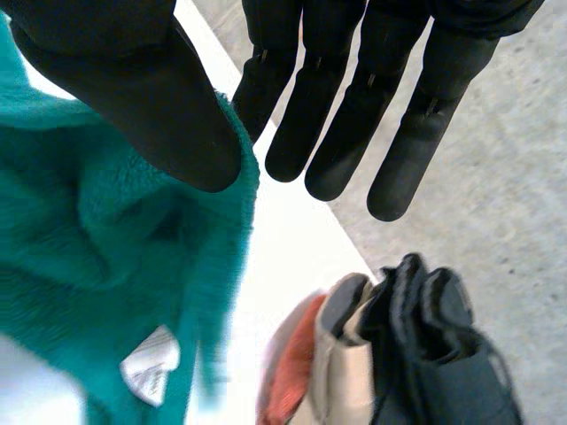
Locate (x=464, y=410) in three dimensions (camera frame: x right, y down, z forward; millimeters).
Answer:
(102, 111, 191)

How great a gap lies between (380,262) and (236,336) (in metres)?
0.41

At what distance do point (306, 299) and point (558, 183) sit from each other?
0.42 metres

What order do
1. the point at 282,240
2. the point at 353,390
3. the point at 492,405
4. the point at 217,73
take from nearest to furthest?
the point at 492,405
the point at 353,390
the point at 282,240
the point at 217,73

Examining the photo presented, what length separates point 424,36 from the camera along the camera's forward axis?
525mm

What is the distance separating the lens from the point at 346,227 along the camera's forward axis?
661mm

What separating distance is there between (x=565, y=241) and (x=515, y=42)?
0.31 m

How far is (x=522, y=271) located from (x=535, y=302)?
0.06m

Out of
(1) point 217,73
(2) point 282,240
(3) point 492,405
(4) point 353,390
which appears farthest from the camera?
(1) point 217,73

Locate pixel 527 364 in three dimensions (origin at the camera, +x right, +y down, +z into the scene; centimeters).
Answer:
(43.7, 27.4, 61.1)

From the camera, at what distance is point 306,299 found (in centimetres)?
43.5

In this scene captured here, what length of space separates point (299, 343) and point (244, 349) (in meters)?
0.05

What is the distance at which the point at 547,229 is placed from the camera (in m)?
0.54

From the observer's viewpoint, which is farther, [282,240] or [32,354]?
[282,240]

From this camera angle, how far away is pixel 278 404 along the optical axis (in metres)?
0.26

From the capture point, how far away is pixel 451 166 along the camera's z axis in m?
0.56

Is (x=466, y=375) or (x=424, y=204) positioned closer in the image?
(x=466, y=375)

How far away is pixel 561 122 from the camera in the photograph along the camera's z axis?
1.621ft

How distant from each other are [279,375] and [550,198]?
0.50 meters

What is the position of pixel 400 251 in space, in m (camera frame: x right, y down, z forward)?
(0.220, 0.076, 0.637)

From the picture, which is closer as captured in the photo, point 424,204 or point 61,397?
point 61,397

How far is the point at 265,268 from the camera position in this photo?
39.9cm

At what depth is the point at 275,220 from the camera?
47.3 cm
